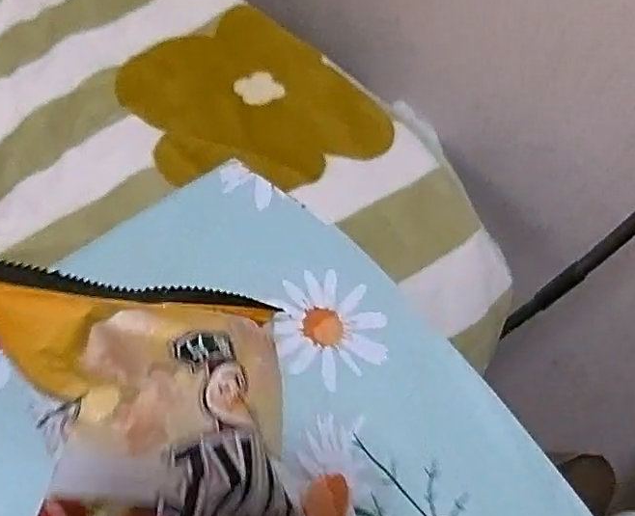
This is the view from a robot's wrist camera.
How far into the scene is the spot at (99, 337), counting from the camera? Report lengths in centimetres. That's 16.4 centimetres.
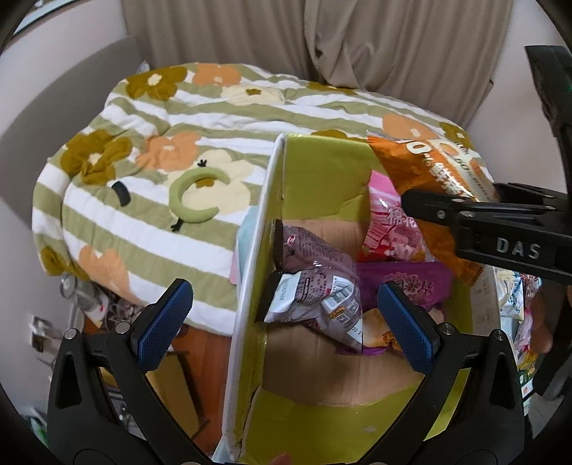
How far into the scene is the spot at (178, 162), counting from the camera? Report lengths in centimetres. That's 66.9 centimetres.
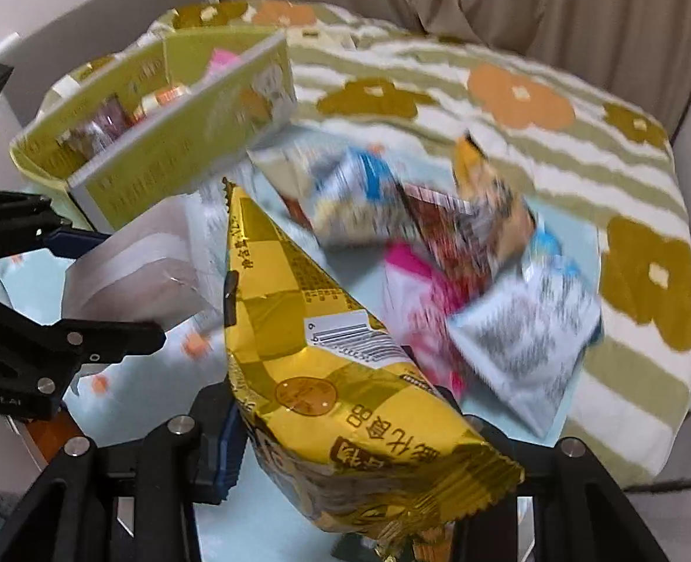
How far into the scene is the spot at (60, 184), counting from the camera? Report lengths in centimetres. That's 22.0 centimetres.
